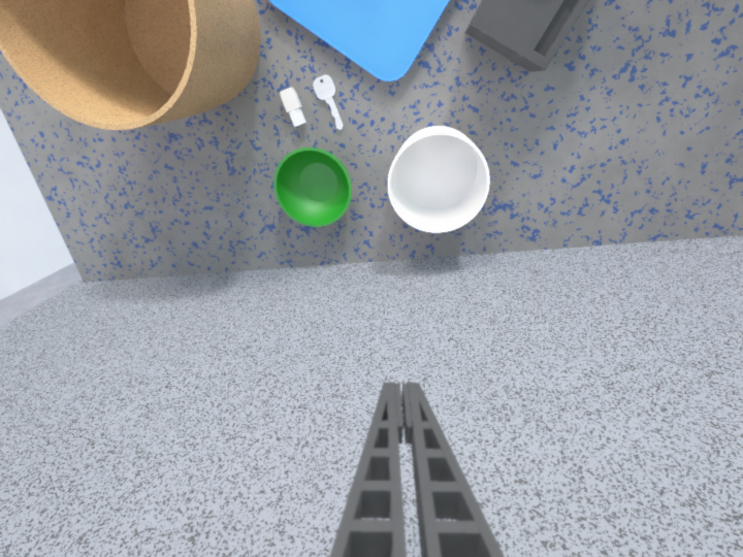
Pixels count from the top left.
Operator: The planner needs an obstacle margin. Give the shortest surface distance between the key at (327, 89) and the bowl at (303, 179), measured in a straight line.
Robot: 28 millimetres
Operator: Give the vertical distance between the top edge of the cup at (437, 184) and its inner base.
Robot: 68 millimetres
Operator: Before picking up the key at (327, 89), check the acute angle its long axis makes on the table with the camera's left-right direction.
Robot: 69 deg
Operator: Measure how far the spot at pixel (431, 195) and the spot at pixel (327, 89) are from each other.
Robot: 155 millimetres
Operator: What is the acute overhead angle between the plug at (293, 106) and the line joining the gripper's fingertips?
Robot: 69 deg
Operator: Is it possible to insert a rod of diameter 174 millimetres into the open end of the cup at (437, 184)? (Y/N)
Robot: N
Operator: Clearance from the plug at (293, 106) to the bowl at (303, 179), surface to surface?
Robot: 26 millimetres
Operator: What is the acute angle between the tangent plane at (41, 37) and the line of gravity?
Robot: 2 deg
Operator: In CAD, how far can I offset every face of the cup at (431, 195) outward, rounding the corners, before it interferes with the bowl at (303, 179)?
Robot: 43 millimetres
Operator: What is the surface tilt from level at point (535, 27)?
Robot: 0 deg
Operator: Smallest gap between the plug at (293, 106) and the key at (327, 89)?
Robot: 20 millimetres
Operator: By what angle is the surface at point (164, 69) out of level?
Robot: 0 deg
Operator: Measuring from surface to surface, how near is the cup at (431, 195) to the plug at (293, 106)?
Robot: 103 millimetres
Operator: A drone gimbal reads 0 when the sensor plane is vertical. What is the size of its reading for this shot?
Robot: 63 deg
